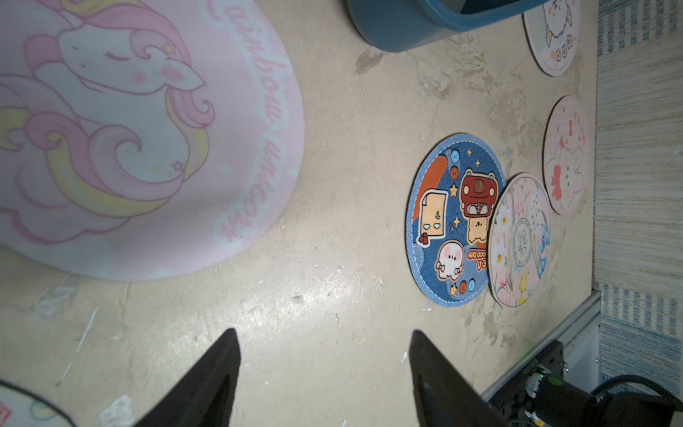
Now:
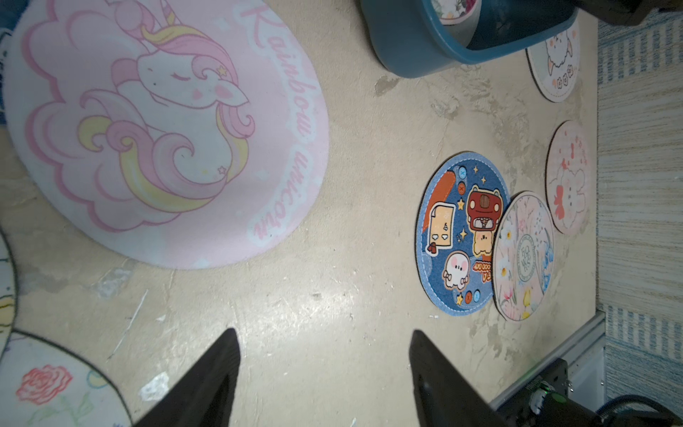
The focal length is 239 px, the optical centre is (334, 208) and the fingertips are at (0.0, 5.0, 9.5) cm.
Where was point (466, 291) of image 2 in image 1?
[461, 281]
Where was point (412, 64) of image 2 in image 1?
[397, 35]
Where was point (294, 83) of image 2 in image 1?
[259, 61]
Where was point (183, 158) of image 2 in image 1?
[128, 154]
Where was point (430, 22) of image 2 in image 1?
out of view
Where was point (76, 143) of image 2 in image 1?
out of view
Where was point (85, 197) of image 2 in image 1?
[6, 206]
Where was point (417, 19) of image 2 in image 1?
out of view
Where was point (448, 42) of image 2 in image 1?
[437, 9]
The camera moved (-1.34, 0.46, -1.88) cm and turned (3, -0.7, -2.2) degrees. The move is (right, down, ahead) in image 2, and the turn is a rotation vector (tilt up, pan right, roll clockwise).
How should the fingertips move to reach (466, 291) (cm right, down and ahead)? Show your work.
Same point in image 1: (461, 281)
Lens distortion: small
With the camera's turn undone = (461, 281) rotated by (-3, 0.7, 2.2) degrees = (464, 300)
Disparity in y = 300 - 291 = 9 px, too small to triangulate
Estimated depth ≈ 28.3 cm
Right of the camera ≈ 15.8 cm
Down from the camera ≈ 9.2 cm
Offset = (right, down, depth) - fingertips = (15.8, 9.2, 28.3) - (0.0, 5.0, 9.5) = (15.8, 4.2, 18.8) cm
Between the fingers? no
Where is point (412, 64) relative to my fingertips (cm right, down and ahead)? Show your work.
Same point in image 1: (397, 35)
Lens distortion: small
With the camera's turn undone = (397, 35) rotated by (-3, 0.7, 2.2) degrees = (404, 55)
Disparity in y = 55 - 64 = -9 px, too small to triangulate
Estimated depth ≈ 19.1 cm
Right of the camera ≈ 6.3 cm
Down from the camera ≈ -10.8 cm
Offset = (right, down, depth) - fingertips = (6.3, -10.8, 19.1) - (0.0, 5.0, 9.5) = (6.3, -15.8, 9.6) cm
Between the fingers? no
